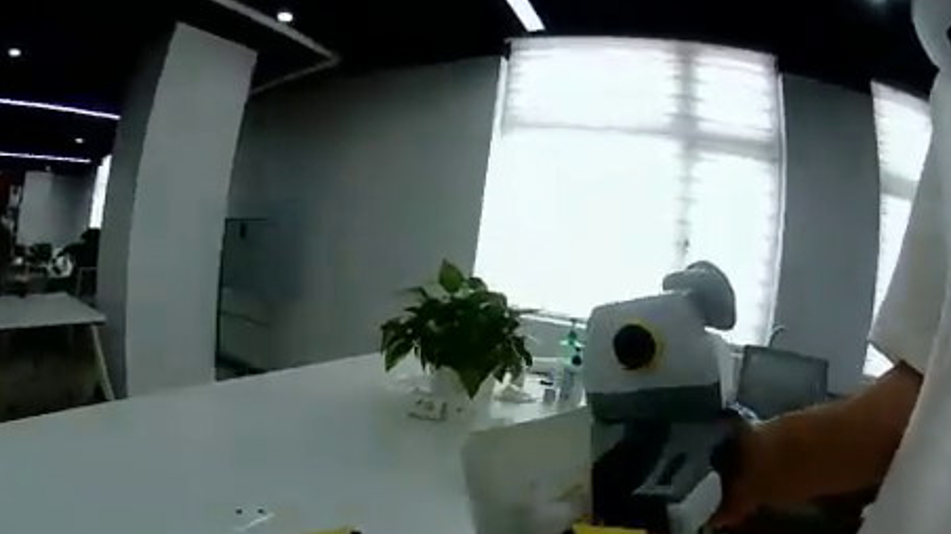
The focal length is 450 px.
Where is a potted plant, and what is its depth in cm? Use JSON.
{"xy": [461, 326], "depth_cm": 103.8}
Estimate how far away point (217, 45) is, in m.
2.096
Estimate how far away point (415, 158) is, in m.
2.665
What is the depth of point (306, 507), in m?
0.608
